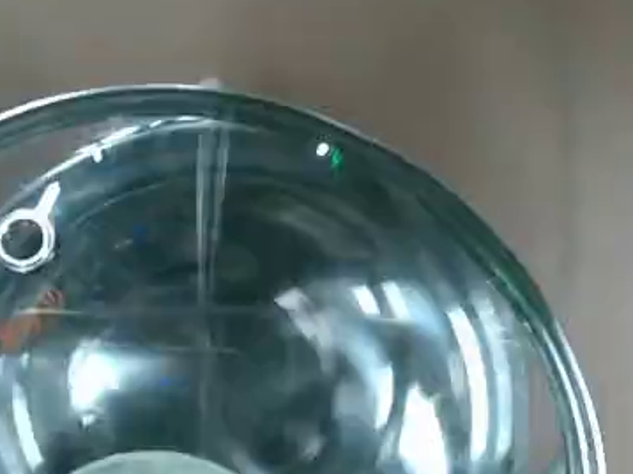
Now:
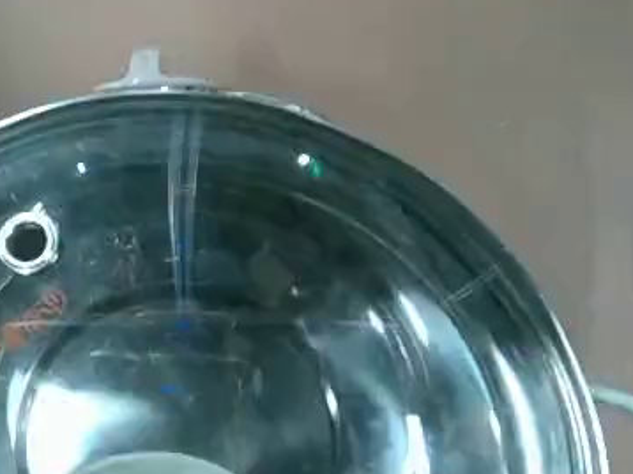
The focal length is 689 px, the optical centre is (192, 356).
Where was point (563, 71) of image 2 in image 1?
[501, 108]
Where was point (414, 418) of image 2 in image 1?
[382, 372]
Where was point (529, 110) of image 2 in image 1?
[474, 137]
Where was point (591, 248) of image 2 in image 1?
[518, 249]
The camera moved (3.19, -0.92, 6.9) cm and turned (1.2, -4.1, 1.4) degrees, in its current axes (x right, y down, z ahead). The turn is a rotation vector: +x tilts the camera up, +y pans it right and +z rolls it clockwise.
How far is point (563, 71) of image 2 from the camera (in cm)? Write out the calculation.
Match in image 1: (501, 108)
Lens distortion: small
Corrected for the turn = (501, 108) rotated by (-1.2, 4.1, -1.4) degrees = (553, 107)
Parallax in y = 107 - 71 = 36 px
Pixels from centre = 107 - 356 = -249 px
Depth = (focal length * move down - pixels from centre * move ahead) / parallax = (689 * (-0.92) - (-249) * 6.9) / 36 = (-633.88 - (-1718.1)) / 36 = 1084.22 / 36 = 30.1 cm
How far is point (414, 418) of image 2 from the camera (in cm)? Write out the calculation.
Match in image 1: (382, 372)
Lens distortion: small
Corrected for the turn = (382, 372) rotated by (-1.2, 4.1, -1.4) degrees = (437, 382)
Parallax in y = 382 - 418 = -36 px
Pixels from centre = 382 - 356 = 26 px
Depth = (focal length * move down - pixels from centre * move ahead) / parallax = (689 * (-0.92) - 26 * 6.9) / (-36) = (-633.88 - 179.4) / (-36) = -813.28 / (-36) = 22.6 cm
